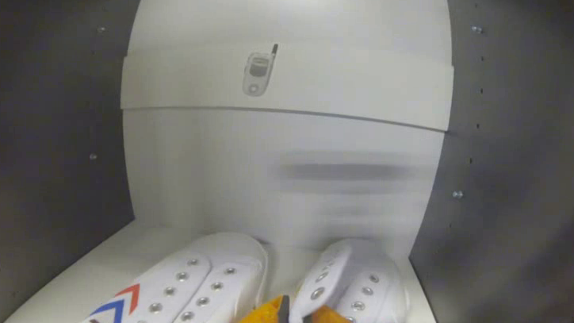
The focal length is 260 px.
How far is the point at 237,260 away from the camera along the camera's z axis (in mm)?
184

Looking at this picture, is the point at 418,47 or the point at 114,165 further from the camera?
the point at 114,165

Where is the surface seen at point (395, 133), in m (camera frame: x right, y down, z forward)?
(0.092, -0.029, 0.208)

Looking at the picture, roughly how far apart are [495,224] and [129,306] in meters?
0.224

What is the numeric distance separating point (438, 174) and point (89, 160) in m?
0.337

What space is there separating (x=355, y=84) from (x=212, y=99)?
128mm

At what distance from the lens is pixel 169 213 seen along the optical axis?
0.889 ft

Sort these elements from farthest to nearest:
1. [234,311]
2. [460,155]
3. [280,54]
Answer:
[280,54], [460,155], [234,311]

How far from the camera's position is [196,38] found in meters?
0.219

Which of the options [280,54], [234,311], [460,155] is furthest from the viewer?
[280,54]

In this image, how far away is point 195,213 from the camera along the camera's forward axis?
0.865 ft

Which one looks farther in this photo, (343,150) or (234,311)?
(343,150)

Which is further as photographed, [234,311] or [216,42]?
[216,42]

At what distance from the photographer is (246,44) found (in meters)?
0.215

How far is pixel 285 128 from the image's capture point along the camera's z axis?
0.225m

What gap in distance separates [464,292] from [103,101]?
0.366 meters

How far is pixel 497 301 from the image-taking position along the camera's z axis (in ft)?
0.256

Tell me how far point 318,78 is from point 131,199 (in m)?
0.265

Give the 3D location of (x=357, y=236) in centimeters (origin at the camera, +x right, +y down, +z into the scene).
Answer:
(6.9, 8.2, 23.6)

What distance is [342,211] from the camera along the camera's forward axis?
0.232 meters

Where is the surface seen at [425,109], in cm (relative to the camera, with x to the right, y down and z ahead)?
(11.7, -5.5, 19.8)

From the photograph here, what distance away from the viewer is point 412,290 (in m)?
0.180

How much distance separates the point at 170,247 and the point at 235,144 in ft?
0.472
